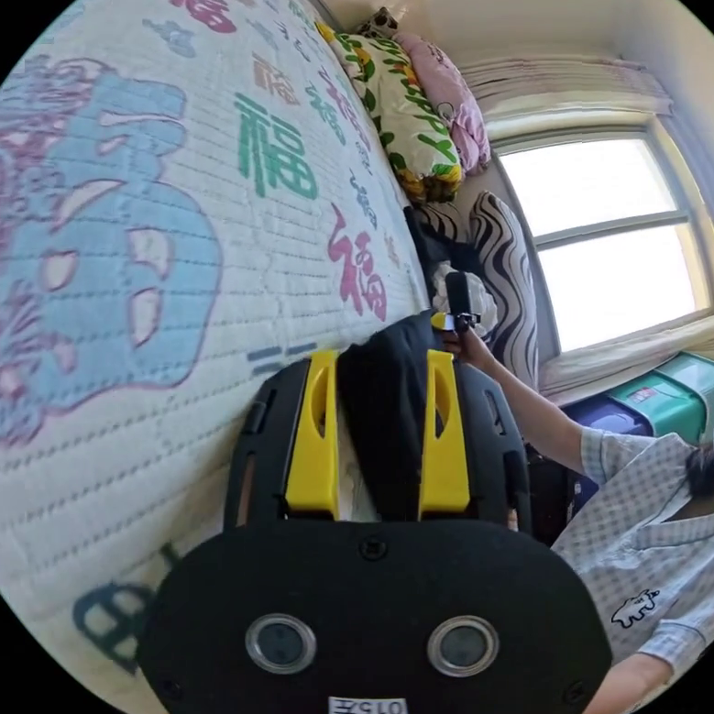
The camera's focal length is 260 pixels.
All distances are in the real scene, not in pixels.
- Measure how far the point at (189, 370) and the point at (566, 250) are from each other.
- approximately 188.3 centimetres
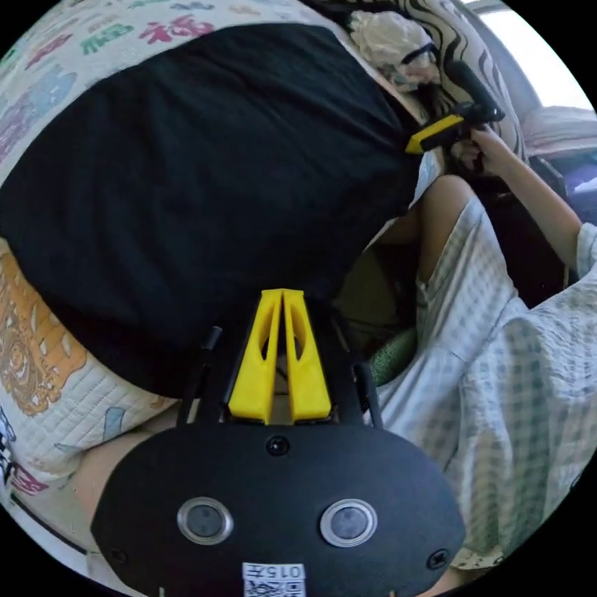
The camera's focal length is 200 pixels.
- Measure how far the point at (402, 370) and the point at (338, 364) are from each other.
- approximately 26.4 centimetres
